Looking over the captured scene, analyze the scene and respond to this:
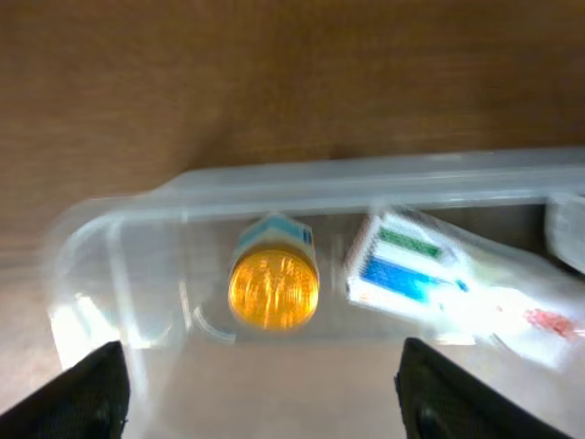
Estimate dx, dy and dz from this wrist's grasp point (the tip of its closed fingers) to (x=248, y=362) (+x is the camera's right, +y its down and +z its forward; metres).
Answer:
(-0.022, 0.058, 0.158)

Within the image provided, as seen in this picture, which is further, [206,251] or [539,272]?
[206,251]

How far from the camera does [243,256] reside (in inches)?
6.73

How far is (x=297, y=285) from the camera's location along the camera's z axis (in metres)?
0.17

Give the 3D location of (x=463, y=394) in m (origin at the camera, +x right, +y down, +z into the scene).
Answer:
(0.029, 0.029, 0.068)

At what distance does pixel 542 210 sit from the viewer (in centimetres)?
22.1

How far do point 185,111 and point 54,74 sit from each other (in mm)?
73

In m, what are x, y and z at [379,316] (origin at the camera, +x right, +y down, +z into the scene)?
(0.052, 0.058, 0.242)

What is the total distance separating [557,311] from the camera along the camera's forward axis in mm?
199

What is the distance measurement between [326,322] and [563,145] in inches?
6.27

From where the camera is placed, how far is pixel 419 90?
0.20m

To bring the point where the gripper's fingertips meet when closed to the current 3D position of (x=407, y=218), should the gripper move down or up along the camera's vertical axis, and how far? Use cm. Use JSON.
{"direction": "up", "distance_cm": 3.4}

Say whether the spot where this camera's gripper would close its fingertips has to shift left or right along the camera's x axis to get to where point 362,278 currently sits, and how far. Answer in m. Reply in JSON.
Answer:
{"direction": "right", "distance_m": 0.040}

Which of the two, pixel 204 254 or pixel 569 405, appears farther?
pixel 569 405

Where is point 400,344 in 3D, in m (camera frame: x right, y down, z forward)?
(0.066, 0.077, 0.248)

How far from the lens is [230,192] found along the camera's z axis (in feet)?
0.72

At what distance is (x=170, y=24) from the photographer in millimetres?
194

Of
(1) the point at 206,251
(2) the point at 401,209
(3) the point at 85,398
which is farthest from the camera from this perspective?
(1) the point at 206,251

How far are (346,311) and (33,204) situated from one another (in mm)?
197

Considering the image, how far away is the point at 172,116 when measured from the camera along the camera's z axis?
8.17 inches

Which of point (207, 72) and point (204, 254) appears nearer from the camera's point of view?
point (207, 72)

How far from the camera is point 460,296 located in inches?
7.66

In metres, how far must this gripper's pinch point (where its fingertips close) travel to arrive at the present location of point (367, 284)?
0.11

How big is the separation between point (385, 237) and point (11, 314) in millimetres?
239

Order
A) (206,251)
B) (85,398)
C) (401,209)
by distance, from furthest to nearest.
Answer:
(206,251)
(401,209)
(85,398)

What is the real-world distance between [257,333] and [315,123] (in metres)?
0.13

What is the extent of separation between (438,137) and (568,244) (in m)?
0.08
